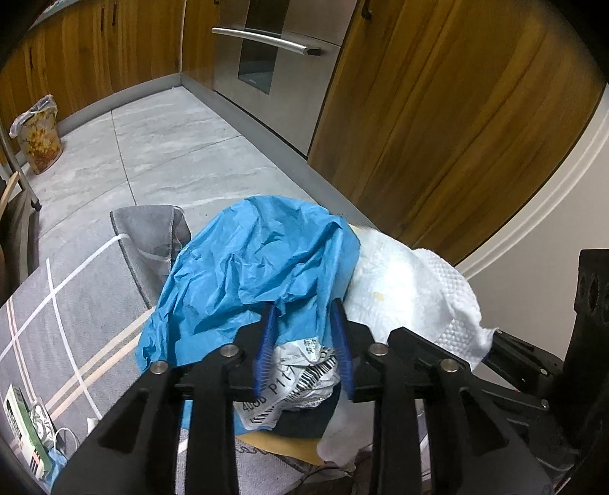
(1) Pixel (204, 68) vs the crumpled blue sheet seen at (251, 266): is the first one nearer the camera? True or false?
Solution: False
(2) Pixel (471, 240) vs the crushed barcode wrapper seen at (301, 366): is the first one nearer the camera? True or false?
Solution: False
(3) Pixel (225, 78) vs pixel (321, 153): is the first one nearer the camera? True or false?
Solution: False
